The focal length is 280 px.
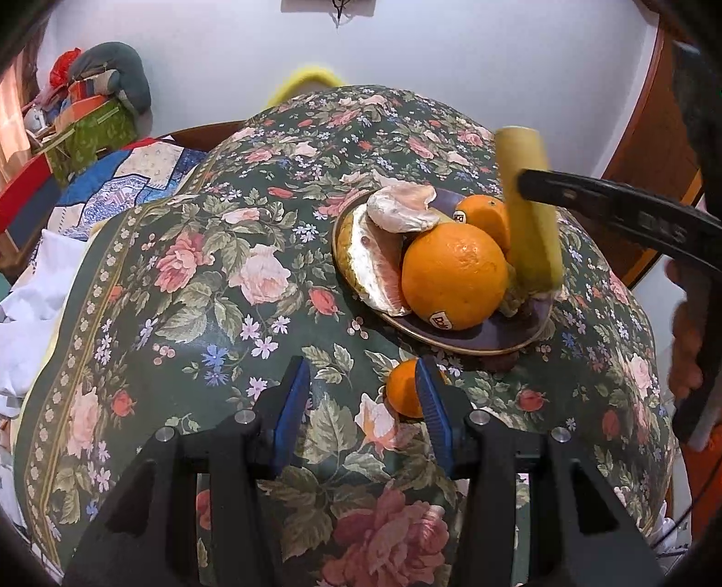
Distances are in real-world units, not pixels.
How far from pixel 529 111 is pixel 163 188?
6.056 feet

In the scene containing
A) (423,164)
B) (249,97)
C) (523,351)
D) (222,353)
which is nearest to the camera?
(222,353)

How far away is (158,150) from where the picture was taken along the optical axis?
1.972ft

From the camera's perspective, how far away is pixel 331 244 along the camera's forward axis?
0.210 metres

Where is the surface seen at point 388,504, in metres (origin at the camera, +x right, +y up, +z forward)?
(0.013, -0.102, 0.109)

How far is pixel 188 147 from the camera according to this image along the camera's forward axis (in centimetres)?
66.6

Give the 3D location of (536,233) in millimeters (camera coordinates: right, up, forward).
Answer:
(109, 37, 147)

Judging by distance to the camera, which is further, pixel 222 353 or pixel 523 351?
pixel 523 351

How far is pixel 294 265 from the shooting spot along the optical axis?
20.3 centimetres

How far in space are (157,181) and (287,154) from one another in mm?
504

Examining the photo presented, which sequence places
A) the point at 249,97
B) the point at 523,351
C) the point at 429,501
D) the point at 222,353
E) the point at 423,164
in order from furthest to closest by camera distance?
the point at 249,97 > the point at 423,164 > the point at 523,351 > the point at 222,353 > the point at 429,501

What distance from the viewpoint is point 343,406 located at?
143 mm

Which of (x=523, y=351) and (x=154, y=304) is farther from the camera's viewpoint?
(x=523, y=351)

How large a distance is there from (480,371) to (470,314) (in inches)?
1.94

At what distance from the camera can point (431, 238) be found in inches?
6.01

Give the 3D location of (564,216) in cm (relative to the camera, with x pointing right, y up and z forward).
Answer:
(33.6, 12.6, 36.5)

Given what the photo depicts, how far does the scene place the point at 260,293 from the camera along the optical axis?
17.9cm

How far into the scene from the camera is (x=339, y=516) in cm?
10.1

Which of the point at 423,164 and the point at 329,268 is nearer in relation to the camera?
the point at 329,268

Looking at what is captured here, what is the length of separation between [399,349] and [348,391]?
45 mm

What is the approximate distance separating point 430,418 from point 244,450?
64 millimetres

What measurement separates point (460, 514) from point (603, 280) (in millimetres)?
359

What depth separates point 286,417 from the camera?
0.081 meters
